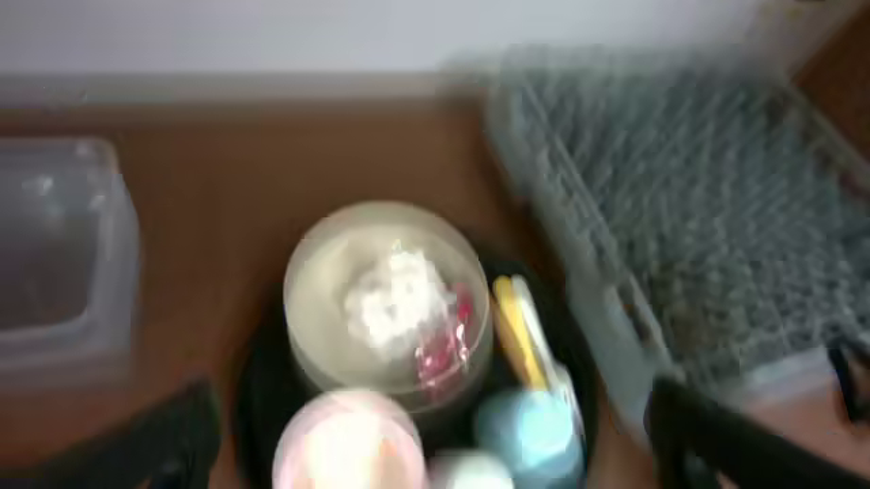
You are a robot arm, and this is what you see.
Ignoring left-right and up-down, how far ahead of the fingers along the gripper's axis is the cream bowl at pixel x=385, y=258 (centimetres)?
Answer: 36.7 cm.
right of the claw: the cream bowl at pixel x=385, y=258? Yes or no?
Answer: No
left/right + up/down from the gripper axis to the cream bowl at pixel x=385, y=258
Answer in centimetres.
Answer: Left 5.8 cm / down 15.8 cm.
